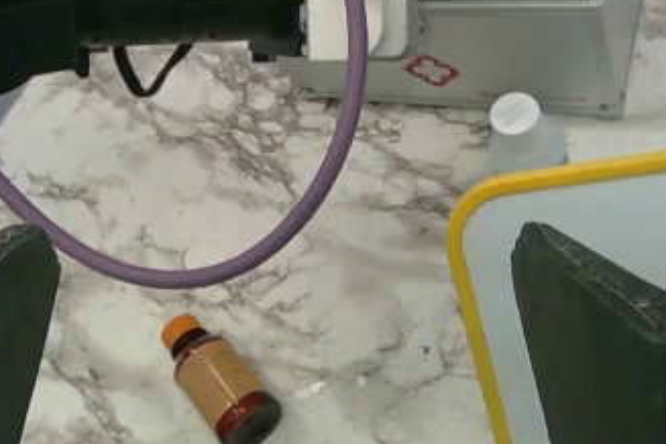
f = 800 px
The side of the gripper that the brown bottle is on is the left.
